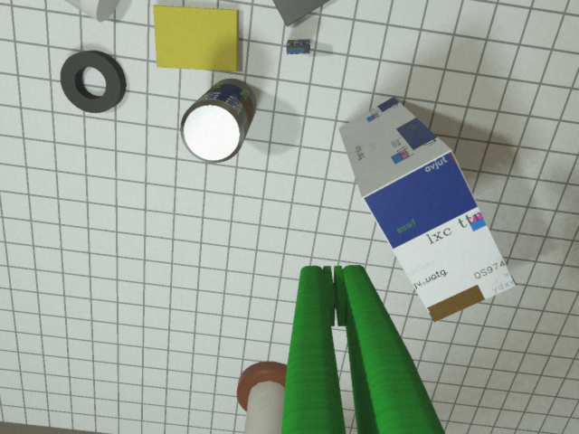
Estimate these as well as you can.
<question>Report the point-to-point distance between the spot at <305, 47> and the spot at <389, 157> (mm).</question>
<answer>140</answer>
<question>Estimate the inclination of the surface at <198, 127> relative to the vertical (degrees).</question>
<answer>90</answer>
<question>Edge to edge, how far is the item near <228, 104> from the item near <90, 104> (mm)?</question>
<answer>86</answer>
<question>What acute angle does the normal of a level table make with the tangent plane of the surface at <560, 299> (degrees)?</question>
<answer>90</answer>
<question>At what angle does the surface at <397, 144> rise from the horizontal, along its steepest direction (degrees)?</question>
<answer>90</answer>
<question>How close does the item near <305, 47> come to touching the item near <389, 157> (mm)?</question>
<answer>88</answer>
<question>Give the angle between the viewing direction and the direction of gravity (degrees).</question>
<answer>24</answer>
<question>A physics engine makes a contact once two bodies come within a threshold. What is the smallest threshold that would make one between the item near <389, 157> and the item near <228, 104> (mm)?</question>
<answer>91</answer>
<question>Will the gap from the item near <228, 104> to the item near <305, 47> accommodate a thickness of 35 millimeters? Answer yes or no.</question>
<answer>Yes</answer>
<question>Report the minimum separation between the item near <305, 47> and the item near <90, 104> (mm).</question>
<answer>173</answer>
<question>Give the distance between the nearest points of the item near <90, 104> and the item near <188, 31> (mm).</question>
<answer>40</answer>
